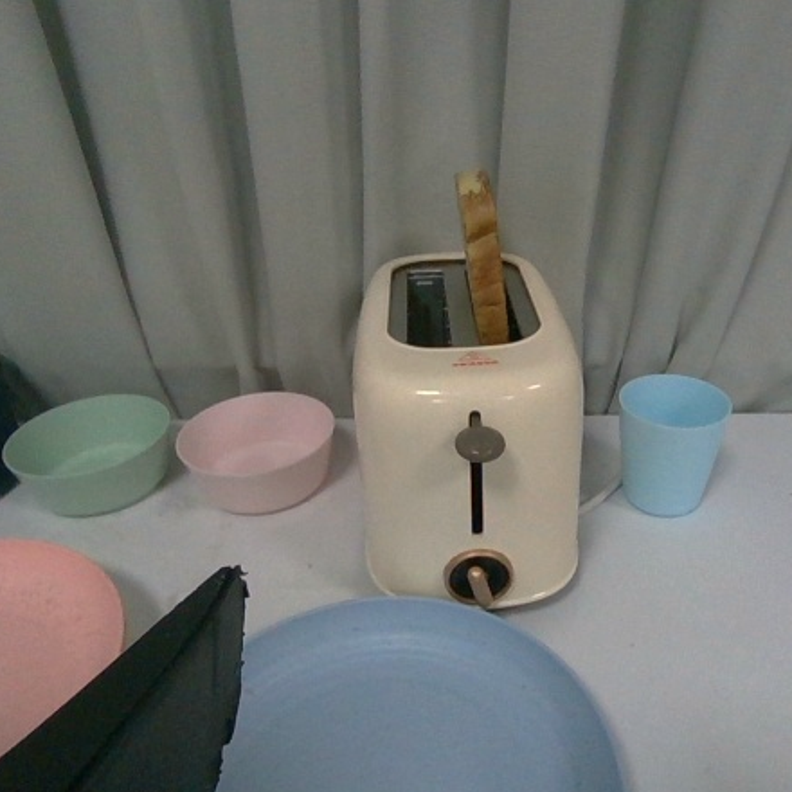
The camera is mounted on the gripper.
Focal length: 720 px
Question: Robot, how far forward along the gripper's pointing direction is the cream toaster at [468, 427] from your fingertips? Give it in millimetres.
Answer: 229 mm

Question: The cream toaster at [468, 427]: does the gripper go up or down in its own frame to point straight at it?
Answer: Down

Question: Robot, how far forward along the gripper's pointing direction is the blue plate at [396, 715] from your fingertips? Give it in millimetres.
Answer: 166 mm

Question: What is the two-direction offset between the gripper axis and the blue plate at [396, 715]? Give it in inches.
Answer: Left 1.4 in / down 10.0 in

